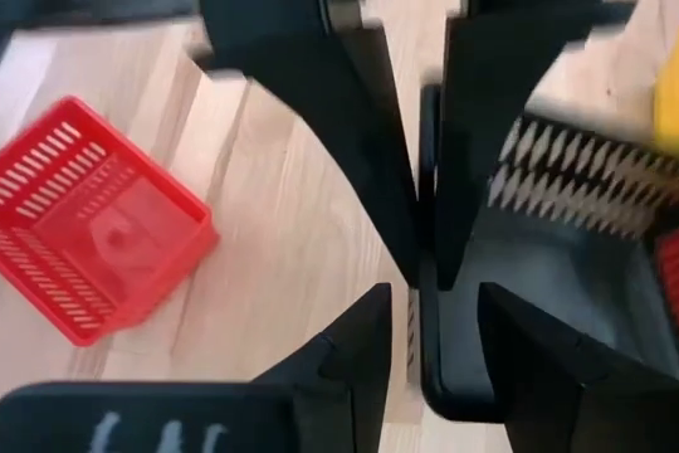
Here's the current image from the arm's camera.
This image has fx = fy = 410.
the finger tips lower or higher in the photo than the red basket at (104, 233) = lower
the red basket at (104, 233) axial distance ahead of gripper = 203 millimetres
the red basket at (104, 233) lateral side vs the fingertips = left
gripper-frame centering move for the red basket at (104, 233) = left 240 millimetres, down 60 millimetres
